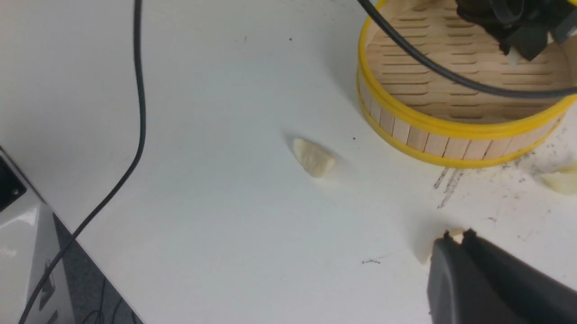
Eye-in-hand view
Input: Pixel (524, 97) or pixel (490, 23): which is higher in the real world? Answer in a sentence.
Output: The one that's higher is pixel (490, 23).
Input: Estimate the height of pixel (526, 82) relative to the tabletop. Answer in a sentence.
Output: Measured up from the tabletop, pixel (526, 82) is at 3.4 cm.
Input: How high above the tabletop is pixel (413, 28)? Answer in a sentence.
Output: Relative to the tabletop, the height of pixel (413, 28) is 3.6 cm.
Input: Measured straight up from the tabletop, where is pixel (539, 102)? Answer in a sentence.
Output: Pixel (539, 102) is 3.1 cm above the tabletop.
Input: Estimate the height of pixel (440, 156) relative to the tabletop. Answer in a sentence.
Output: Relative to the tabletop, the height of pixel (440, 156) is 1.8 cm.
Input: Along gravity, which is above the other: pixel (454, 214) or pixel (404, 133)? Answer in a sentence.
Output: Of pixel (454, 214) and pixel (404, 133), pixel (404, 133) is higher.
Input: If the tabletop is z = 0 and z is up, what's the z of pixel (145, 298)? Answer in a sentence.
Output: Pixel (145, 298) is 0.0 cm above the tabletop.
